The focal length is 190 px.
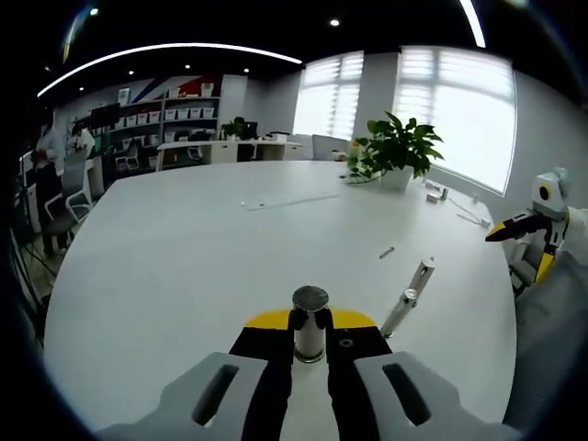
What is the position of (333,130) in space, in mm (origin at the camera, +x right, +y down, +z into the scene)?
(466, -1661, 3152)

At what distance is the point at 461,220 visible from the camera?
0.607m

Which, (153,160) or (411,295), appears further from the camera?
(153,160)

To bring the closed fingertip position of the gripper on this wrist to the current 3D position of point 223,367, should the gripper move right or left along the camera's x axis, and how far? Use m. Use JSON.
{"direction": "left", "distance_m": 0.033}

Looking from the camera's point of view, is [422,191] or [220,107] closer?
[422,191]

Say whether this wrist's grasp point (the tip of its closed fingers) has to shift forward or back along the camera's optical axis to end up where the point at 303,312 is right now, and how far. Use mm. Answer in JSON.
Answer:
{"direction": "back", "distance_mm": 18}

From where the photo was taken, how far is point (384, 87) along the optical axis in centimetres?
212.0

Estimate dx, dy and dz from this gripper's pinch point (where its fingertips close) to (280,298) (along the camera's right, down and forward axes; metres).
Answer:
(-0.033, 0.026, 0.096)

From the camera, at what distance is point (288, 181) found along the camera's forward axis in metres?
0.684

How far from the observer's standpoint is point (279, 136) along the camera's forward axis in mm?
3459

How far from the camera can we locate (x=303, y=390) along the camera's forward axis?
11.7 cm

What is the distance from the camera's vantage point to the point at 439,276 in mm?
276

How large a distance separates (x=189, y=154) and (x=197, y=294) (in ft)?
13.837

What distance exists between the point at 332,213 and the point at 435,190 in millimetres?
1068

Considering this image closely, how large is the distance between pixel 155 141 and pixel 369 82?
4.565 metres

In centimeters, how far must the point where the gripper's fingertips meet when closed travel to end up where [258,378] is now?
7.1

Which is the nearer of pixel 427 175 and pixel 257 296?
pixel 257 296

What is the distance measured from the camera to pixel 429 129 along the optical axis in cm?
65.7

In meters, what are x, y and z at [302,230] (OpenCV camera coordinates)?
(-0.007, 0.010, 0.368)

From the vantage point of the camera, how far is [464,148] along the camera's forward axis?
5.257 feet

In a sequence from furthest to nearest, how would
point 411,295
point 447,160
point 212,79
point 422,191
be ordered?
1. point 212,79
2. point 447,160
3. point 422,191
4. point 411,295

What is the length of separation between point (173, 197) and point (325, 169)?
0.776 meters

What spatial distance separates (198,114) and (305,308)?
16.783 ft

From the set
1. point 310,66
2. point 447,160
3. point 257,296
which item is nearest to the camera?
point 257,296

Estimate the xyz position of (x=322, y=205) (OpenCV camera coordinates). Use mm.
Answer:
(40, -51, 505)

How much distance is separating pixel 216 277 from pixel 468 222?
872 millimetres

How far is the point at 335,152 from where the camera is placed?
165.3cm
